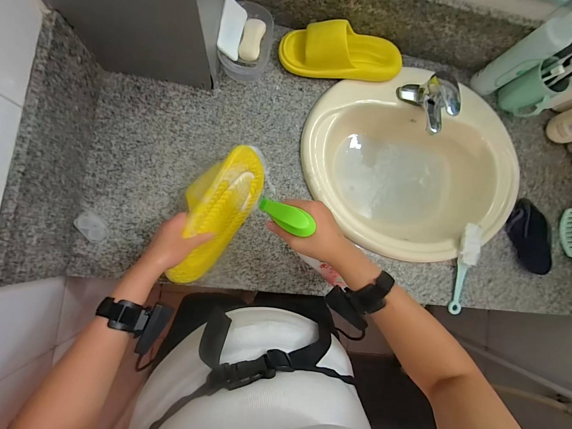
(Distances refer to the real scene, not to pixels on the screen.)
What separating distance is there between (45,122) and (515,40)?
89.3 cm

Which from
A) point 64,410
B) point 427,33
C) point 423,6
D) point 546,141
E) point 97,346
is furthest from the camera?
point 546,141

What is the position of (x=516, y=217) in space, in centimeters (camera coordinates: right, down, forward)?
(54.2, 0.8, 65.5)

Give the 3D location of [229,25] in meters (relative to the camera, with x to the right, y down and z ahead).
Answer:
(-0.114, -0.380, 0.558)

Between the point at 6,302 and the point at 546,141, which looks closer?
the point at 6,302

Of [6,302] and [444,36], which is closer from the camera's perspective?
[6,302]

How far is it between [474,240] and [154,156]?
702 mm

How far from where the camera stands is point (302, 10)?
0.59 m

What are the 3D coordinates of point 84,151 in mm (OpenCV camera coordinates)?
(-384, -120, 531)

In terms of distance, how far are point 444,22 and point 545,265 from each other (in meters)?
0.58

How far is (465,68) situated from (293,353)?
2.495 feet

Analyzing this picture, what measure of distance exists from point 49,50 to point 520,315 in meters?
1.34

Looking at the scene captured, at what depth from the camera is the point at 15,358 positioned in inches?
17.58

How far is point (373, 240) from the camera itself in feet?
2.04

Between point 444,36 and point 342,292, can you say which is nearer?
point 342,292

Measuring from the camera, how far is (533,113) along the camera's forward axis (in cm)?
63.2

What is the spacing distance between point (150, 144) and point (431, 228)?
67.1cm

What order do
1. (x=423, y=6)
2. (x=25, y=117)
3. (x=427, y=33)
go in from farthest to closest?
(x=427, y=33), (x=423, y=6), (x=25, y=117)

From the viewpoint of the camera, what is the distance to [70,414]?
0.982 ft

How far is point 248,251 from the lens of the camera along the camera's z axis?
1.891 feet

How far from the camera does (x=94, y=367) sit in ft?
1.08

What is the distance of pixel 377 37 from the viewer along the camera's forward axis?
62.5cm

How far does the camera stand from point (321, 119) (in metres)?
0.62
